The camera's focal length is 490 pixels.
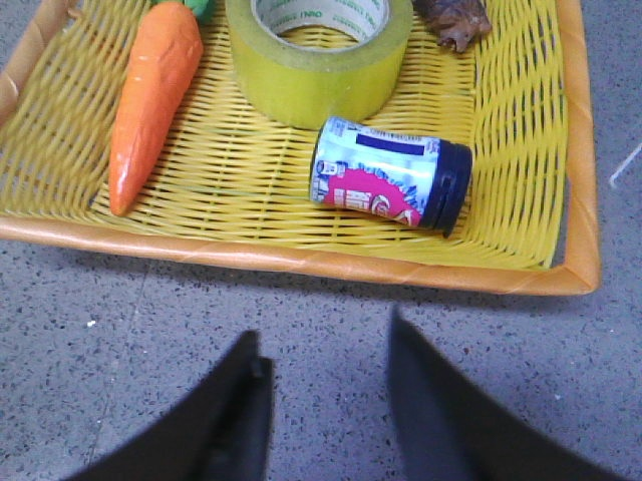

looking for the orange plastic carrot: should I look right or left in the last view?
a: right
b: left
b

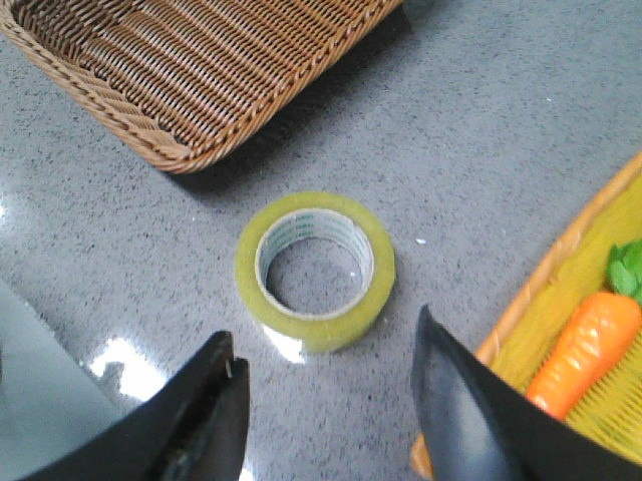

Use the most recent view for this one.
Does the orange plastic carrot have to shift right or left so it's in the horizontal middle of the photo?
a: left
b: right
a

